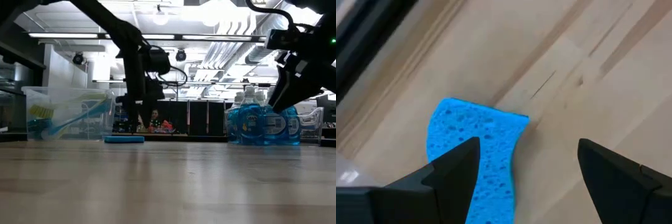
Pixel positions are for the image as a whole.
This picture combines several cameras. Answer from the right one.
fingertip-to-sponge located at (493, 158) distance (cm): 4.0
